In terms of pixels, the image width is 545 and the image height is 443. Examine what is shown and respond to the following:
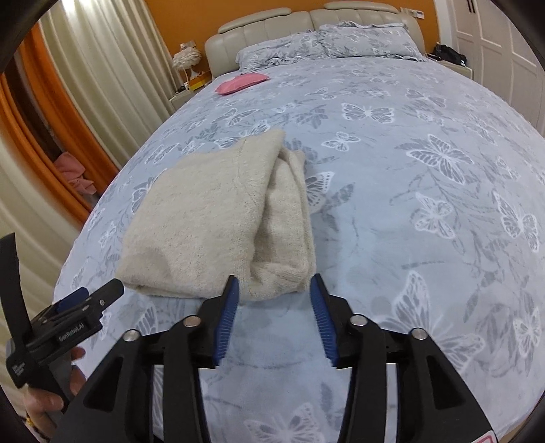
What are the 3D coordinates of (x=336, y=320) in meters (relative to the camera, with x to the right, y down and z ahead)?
(0.026, 0.038, 0.080)

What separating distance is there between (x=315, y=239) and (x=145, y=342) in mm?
201

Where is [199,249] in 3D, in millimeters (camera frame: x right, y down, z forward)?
(-72, 20, 195)

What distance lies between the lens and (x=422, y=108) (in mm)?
364

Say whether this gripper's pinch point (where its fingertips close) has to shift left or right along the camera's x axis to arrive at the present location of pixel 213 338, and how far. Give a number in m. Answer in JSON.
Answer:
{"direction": "left", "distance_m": 0.025}

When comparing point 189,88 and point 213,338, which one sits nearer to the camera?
point 213,338

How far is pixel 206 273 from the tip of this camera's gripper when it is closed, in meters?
0.082

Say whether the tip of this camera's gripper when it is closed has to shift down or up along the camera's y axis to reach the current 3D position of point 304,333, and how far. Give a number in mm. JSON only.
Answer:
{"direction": "down", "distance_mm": 61}

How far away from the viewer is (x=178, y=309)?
0.227 m

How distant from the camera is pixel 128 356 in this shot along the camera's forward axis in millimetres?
52

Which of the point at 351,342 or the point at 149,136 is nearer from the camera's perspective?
the point at 351,342

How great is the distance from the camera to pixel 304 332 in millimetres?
179

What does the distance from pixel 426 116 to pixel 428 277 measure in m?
0.404

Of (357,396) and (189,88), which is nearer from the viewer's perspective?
(357,396)

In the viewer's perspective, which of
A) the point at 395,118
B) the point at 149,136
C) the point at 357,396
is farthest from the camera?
the point at 149,136

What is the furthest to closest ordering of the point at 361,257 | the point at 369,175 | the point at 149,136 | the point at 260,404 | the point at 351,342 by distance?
the point at 149,136 > the point at 369,175 > the point at 361,257 > the point at 260,404 > the point at 351,342

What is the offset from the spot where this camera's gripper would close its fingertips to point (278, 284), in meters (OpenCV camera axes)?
(0.002, 0.007, 0.036)

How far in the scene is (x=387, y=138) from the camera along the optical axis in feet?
1.037

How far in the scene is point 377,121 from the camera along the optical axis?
36.2 centimetres

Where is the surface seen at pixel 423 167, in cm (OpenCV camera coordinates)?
(23.0, -9.5, 25.5)

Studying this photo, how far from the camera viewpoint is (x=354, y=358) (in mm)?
63

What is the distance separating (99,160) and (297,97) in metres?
1.247

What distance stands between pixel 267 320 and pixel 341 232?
0.125m

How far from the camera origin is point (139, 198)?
0.422m

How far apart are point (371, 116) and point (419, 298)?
389 mm

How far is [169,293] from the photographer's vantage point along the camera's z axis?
8.99 inches

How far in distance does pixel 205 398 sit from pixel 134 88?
6.183 ft
